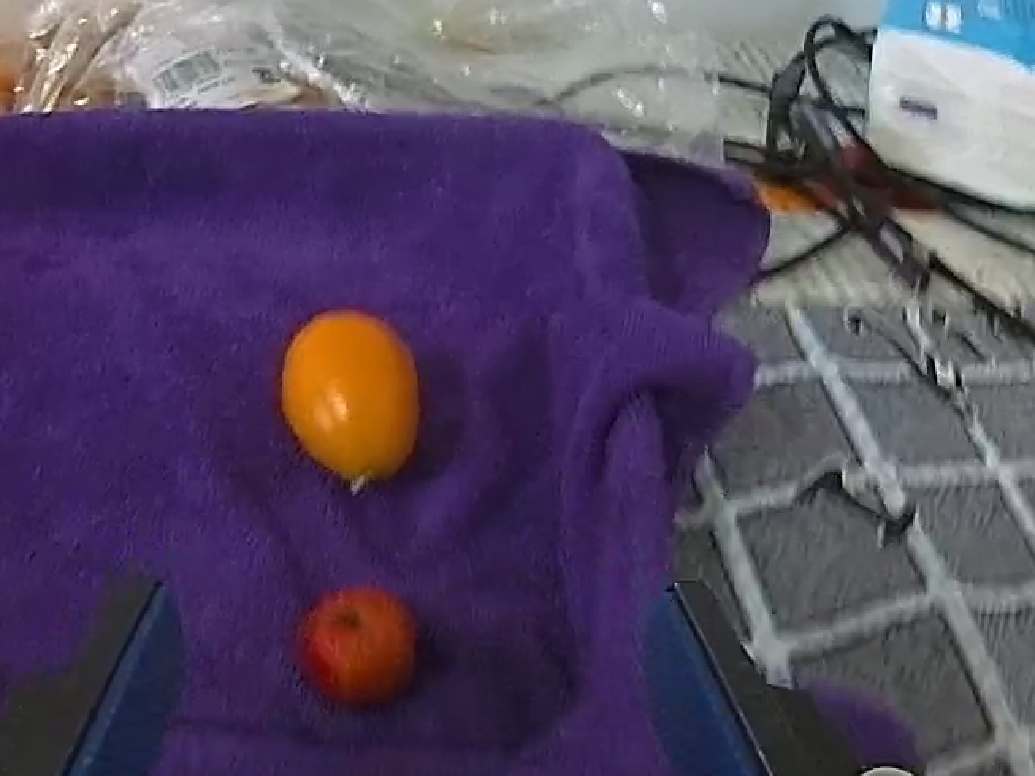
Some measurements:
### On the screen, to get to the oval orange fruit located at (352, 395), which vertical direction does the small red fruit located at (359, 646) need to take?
up

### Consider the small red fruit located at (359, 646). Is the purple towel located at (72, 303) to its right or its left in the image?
left

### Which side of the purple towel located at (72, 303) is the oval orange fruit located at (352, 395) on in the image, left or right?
right

